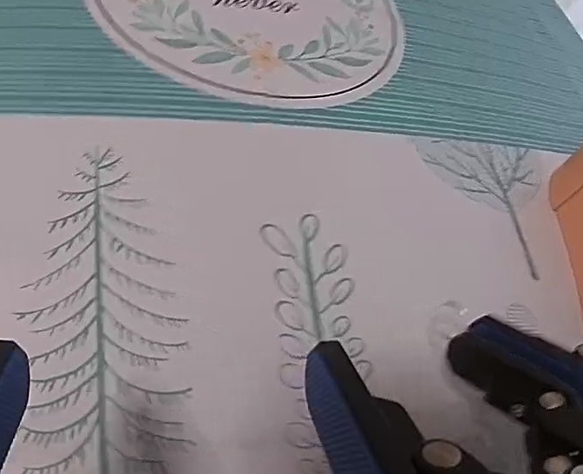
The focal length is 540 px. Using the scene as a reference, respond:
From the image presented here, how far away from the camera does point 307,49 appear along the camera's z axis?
28.5 centimetres

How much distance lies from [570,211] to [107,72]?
0.862ft

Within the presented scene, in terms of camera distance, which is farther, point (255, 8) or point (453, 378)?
point (255, 8)

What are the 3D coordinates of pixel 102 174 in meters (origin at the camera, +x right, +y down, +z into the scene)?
(-0.077, -0.026, 0.209)

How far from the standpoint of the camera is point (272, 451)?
181mm

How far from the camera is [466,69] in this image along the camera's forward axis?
32.9 centimetres

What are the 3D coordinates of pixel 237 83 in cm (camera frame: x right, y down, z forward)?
(-2.5, -7.6, 25.6)

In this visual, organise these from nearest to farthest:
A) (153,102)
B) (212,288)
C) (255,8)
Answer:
(212,288)
(153,102)
(255,8)

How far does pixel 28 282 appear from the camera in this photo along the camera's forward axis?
0.178 meters

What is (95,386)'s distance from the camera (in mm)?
170

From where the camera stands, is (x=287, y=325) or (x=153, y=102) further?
(x=153, y=102)

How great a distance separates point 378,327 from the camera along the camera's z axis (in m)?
0.218

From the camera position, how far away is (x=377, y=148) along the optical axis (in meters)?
0.265

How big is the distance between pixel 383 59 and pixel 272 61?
7.4 cm

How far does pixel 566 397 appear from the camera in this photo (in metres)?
0.159

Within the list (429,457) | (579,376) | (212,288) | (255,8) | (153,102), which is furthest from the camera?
(255,8)

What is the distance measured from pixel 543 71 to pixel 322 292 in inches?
11.12

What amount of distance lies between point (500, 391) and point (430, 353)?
0.144ft

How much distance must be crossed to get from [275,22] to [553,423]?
246 millimetres

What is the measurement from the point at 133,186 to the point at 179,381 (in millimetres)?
82

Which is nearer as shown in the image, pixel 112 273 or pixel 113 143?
pixel 112 273

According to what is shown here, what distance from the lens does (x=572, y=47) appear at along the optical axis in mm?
415

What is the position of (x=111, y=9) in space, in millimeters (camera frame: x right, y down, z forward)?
(-93, -123, 256)
